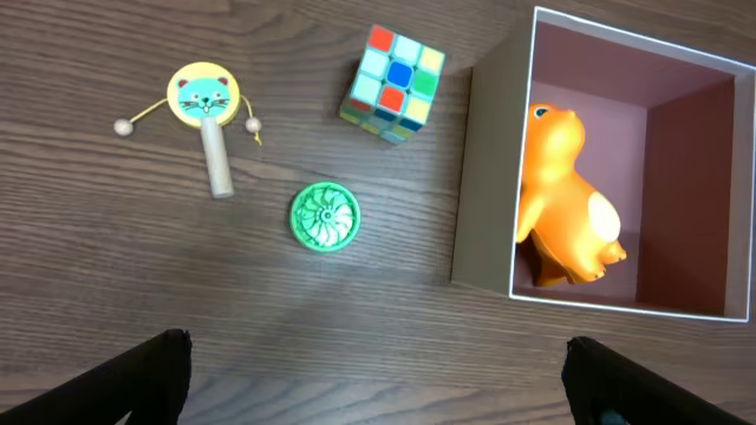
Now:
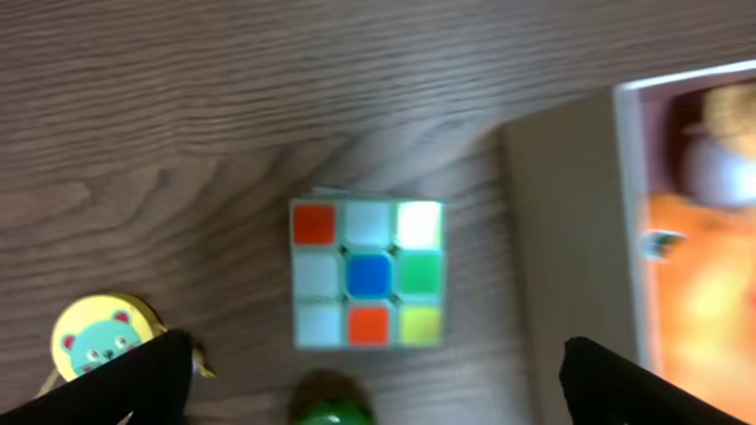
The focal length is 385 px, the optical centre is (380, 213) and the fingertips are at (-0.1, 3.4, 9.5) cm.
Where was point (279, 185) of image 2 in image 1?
[344, 49]
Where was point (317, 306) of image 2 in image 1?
[369, 78]
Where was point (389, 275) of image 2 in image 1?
[409, 78]
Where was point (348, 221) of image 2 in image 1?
[398, 45]
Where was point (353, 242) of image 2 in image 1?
[397, 56]
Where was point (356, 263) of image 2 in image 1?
[395, 66]
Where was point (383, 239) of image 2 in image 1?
[412, 60]
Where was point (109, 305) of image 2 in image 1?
[218, 71]
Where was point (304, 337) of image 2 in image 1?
[357, 91]
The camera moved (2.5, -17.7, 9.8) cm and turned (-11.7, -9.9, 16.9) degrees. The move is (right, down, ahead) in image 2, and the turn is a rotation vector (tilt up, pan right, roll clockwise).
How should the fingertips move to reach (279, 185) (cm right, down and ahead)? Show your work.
In image 1: (344, 49)
Lens distortion: small
Corrected for the turn = (344, 49) rotated by (11.7, 9.9, -16.9) degrees = (346, -40)
Shift in y = -40 - 185 = -225 px
Pixels from centre = -40 - 213 = -253 px
Depth = (focal length · move down - pixels from centre · move ahead) / shift = (385 · (-17.7) - (-253) · 9.8) / (-225) = (-6814.5 - (-2479.4)) / (-225) = -4335.1 / (-225) = 19.3 cm
Right of the camera = (x - centre x) · depth / focal length = (279 - 380) · 19.3 / 385 = -5.1 cm
Down from the camera = (y - centre y) · depth / focal length = (185 - 213) · 19.3 / 385 = -1.4 cm
From the fingertips = (right, down, depth) - fingertips = (-5.1, -1.4, 19.3) - (-0.1, 3.4, 9.5) = (-5.0, -4.8, 9.8) cm
Would the fingertips close on that exact spot? no
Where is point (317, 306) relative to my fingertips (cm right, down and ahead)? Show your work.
In image 1: (369, 78)
Lens distortion: small
Corrected for the turn = (369, 78) rotated by (11.7, 9.9, -16.9) degrees = (382, -18)
Shift in y = -18 - 306 = -324 px
Pixels from centre = -18 - 213 = -231 px
Depth = (focal length · move down - pixels from centre · move ahead) / shift = (385 · (-17.7) - (-231) · 9.8) / (-324) = (-6814.5 - (-2263.8)) / (-324) = -4550.7 / (-324) = 14.0 cm
Right of the camera = (x - centre x) · depth / focal length = (317 - 380) · 14.0 / 385 = -2.3 cm
Down from the camera = (y - centre y) · depth / focal length = (306 - 213) · 14.0 / 385 = 3.4 cm
From the fingertips = (right, down, depth) - fingertips = (-2.3, 3.4, 14.0) - (-0.1, 3.4, 9.5) = (-2.2, 0.0, 4.5) cm
Would the fingertips close on that exact spot? no
